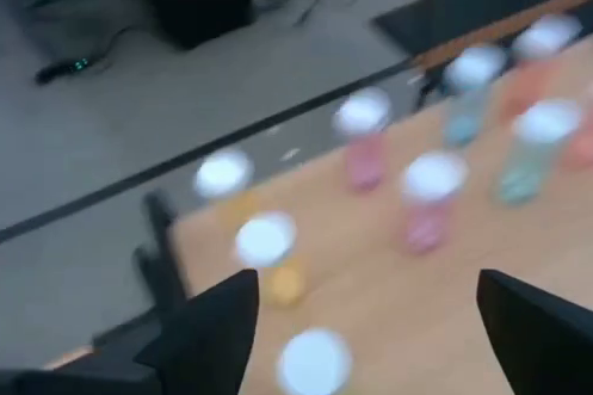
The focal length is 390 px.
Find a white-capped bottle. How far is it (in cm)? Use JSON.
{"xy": [475, 69], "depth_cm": 23.2}
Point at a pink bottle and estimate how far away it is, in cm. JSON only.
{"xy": [434, 174], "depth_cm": 19.1}
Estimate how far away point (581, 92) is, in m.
0.296
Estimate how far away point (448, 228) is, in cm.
24.3
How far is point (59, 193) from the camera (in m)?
1.616
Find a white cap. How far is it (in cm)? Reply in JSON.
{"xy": [315, 357], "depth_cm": 15.0}
